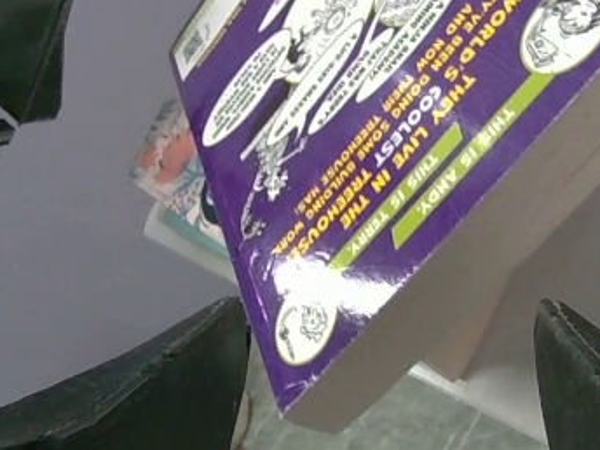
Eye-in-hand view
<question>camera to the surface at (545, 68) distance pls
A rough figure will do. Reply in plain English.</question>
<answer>About 14 centimetres.</answer>
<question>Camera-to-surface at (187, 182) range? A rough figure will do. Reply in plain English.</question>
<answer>About 30 centimetres.</answer>
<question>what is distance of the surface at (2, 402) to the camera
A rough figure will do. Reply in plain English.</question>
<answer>Close to 78 centimetres.</answer>
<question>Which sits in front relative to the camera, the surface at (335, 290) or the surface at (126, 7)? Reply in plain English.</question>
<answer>The surface at (335, 290), by the look of it.</answer>
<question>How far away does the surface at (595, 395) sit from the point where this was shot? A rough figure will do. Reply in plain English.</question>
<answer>9 centimetres or so.</answer>
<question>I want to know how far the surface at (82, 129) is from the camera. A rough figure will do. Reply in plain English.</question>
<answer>Somewhere near 80 centimetres.</answer>
